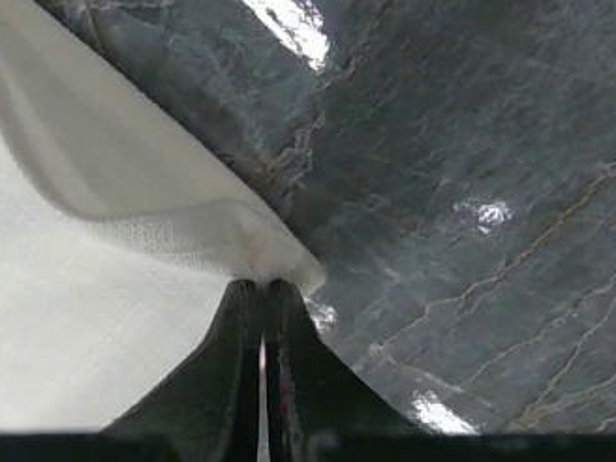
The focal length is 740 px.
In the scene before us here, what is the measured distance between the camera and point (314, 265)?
0.15 meters

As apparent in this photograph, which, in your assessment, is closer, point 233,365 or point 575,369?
point 233,365

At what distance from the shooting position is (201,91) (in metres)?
0.14

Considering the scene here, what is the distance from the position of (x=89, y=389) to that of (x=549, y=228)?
0.424ft

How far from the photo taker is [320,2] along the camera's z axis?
0.12m

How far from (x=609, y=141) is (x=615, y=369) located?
55mm

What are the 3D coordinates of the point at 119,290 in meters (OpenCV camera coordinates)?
(-0.044, 0.014, 0.171)

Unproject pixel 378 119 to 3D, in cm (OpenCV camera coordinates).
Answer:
(1.2, -2.0, 13.0)

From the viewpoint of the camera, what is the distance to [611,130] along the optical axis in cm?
12.2

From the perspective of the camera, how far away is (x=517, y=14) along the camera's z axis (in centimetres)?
11.3

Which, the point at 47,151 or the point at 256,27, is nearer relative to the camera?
the point at 256,27

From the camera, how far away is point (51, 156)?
0.491ft

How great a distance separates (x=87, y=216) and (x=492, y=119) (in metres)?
0.09

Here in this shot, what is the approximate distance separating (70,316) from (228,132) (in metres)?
0.07

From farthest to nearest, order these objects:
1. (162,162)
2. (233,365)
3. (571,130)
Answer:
(162,162), (571,130), (233,365)

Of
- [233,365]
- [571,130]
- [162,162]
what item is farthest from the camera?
[162,162]

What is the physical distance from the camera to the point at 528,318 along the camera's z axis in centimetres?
15.1

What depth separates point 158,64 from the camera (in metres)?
0.13

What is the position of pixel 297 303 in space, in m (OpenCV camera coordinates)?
(-0.002, 0.013, 0.130)

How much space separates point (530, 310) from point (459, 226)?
2.5 centimetres

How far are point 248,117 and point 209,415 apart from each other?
0.07m

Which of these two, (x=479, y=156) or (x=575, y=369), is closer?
(x=479, y=156)

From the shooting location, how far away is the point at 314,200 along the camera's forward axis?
0.14 metres
